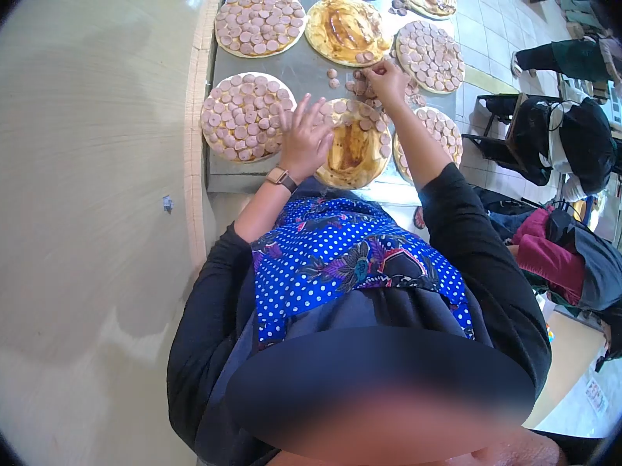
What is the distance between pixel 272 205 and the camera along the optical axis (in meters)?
0.399

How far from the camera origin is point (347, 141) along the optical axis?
481 mm

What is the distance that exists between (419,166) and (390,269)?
9.31 inches

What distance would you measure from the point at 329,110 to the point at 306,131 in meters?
0.121

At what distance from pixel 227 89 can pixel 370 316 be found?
0.497m

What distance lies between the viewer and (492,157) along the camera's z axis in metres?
1.232

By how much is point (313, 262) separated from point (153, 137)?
0.333 metres

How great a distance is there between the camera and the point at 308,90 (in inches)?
17.96

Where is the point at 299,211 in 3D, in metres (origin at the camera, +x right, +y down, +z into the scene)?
(-0.024, -0.046, 0.507)

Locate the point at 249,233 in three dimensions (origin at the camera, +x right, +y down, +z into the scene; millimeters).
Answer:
(-101, 2, 382)

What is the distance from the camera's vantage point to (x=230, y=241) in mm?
386

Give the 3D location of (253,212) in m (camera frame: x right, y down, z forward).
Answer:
(-0.097, -0.034, 0.395)

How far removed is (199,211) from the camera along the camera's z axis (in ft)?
1.727

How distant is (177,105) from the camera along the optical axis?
0.365 m

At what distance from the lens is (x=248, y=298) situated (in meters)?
0.246

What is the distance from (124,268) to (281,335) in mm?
261

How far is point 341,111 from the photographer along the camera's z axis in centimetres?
46.0
